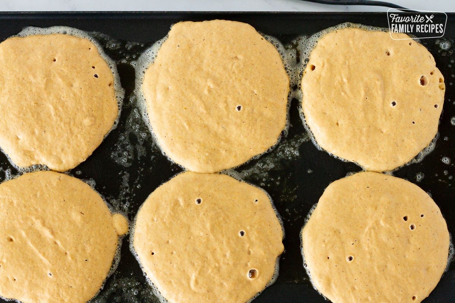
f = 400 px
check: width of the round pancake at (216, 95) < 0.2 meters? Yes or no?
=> yes
